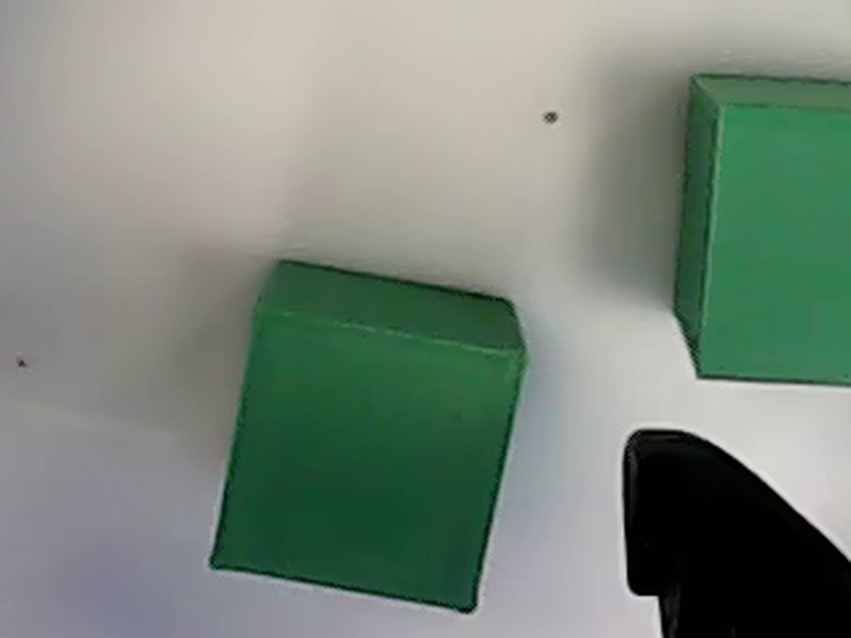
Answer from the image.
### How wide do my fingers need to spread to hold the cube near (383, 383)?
0.021 meters

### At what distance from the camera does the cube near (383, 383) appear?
0.110 meters

